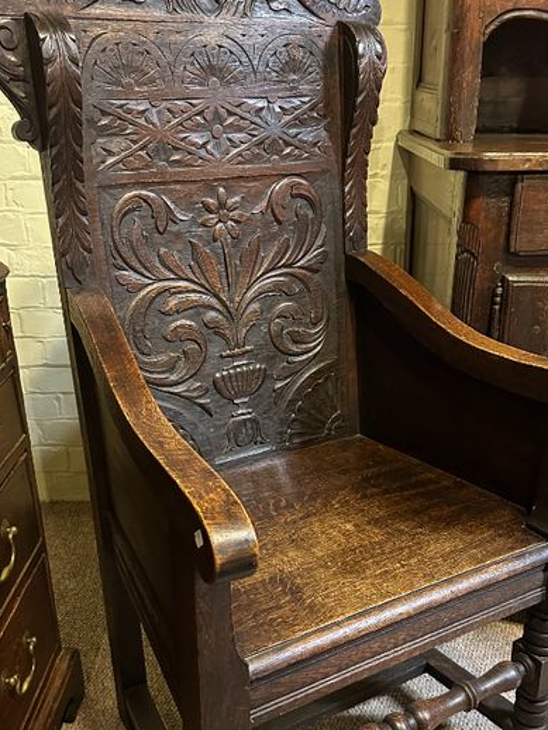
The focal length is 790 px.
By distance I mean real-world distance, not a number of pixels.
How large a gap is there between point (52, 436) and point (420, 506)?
128cm

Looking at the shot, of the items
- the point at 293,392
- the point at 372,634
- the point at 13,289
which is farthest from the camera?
the point at 13,289

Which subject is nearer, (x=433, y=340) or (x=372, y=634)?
(x=372, y=634)

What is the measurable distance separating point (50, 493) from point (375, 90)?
1457 millimetres

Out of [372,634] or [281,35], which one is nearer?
[372,634]

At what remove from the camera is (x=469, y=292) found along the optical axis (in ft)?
4.72

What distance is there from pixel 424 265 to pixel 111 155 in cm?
80

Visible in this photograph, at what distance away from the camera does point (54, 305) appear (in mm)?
2061

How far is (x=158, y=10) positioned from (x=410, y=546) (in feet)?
2.96

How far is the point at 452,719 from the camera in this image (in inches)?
58.0

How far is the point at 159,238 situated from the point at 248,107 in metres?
0.27

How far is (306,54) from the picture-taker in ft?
4.49

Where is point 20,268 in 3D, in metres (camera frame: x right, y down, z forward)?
(-0.64, -0.24, 2.03)

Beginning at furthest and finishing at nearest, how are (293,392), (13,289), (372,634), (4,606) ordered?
(13,289)
(293,392)
(4,606)
(372,634)

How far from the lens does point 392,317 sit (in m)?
1.40

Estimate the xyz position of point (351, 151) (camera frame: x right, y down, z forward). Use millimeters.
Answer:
(138, -374, 1418)

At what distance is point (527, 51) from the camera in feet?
5.95

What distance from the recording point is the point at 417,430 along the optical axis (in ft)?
4.56

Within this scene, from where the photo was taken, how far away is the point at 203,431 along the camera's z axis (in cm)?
136

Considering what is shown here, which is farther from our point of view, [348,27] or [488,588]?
[348,27]

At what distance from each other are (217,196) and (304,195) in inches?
6.4

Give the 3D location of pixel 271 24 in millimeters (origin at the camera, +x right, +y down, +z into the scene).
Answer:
(-3, -553, 1337)

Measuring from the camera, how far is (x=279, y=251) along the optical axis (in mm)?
1396
